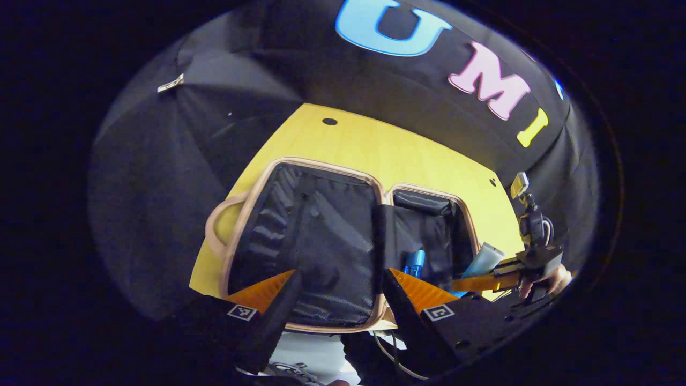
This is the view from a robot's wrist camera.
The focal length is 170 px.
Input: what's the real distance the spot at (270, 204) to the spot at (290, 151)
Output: About 244 mm
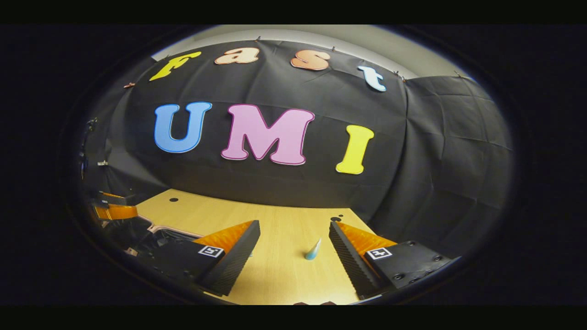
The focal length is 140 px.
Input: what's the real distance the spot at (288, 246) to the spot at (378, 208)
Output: About 767 mm
